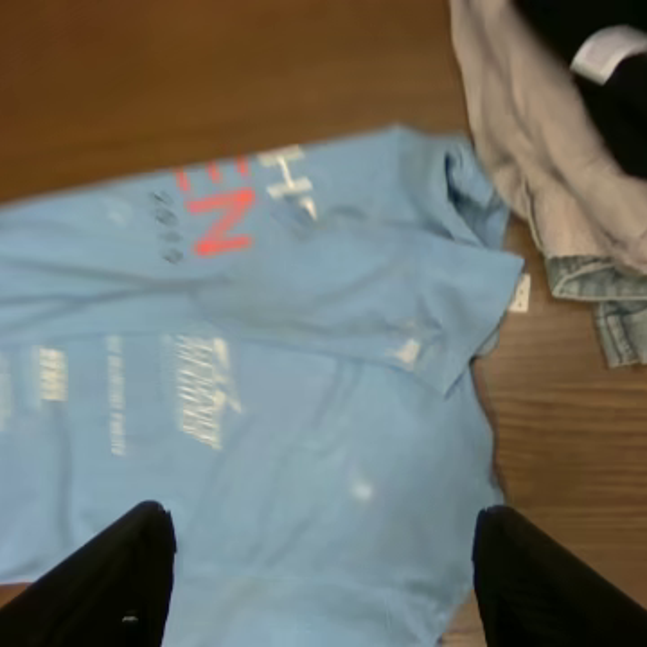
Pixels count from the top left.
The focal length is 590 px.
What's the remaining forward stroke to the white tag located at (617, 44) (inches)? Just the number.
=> 9.6
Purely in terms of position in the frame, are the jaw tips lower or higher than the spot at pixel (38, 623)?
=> Higher.
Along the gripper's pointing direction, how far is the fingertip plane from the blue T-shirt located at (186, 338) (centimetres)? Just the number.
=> 34.0
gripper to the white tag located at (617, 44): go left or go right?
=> right
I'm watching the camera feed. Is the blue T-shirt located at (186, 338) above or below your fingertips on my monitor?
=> Above.
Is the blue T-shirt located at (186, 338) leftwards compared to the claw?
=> Yes.
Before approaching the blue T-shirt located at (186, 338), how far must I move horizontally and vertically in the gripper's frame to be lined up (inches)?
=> left: 4.3, then down: 5.2
